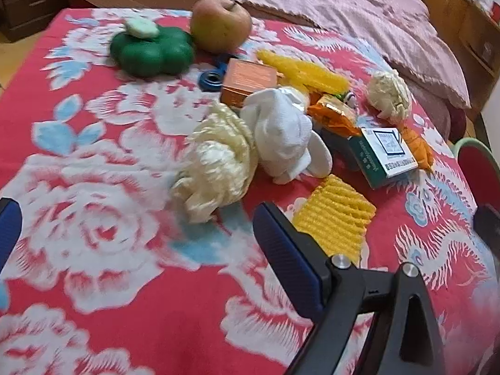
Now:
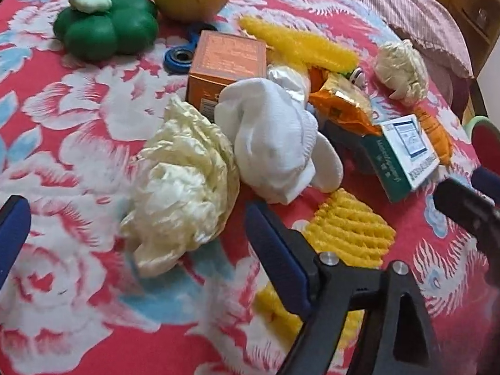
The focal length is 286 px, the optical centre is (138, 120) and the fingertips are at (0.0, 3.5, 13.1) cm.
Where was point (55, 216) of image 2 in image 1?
[118, 185]
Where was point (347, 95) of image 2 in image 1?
[336, 107]
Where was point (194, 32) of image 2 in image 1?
[221, 61]
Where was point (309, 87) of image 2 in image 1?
[308, 102]
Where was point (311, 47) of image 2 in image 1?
[313, 75]
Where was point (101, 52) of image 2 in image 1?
[149, 70]
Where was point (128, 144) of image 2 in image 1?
[174, 137]
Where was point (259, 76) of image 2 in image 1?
[272, 88]
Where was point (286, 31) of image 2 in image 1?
[294, 62]
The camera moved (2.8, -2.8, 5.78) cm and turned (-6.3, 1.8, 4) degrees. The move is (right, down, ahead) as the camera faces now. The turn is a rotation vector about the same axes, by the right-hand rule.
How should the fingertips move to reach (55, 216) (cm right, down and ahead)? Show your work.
In image 1: (118, 185)
Lens distortion: too large to triangulate
Depth: about 14.8 cm
Right of the camera: about -4.6 cm
Down from the camera: about 5.3 cm
Offset = (right, down, depth) - fingertips = (-4.6, 5.3, 14.8) - (0.0, 3.5, 13.1) = (-4.6, 1.8, 1.7) cm
Would the fingertips close on that exact spot? no
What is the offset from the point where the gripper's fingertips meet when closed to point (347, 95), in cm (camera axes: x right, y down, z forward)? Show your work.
In image 1: (336, 107)
Lens distortion: large, but it mostly cancels out here
With the camera's turn undone = (336, 107) rotated by (6.3, -1.8, -4) degrees = (323, 62)
Parallax in y = 62 - 95 = -33 px
Pixels from centre = 62 - 120 = -58 px
Depth = (focal length * move down - pixels from centre * move ahead) / parallax = (286 * (-2.8) - (-58) * 5.78) / (-33) = (-800.8 - (-335.24)) / (-33) = -465.56 / (-33) = 14.1 cm
Right of the camera: about 13.0 cm
Down from the camera: about -1.6 cm
Offset = (right, down, depth) - fingertips = (13.0, -1.6, 14.1) - (0.0, 3.5, 13.1) = (13.0, -5.1, 1.0) cm
Would the fingertips close on that exact spot? no
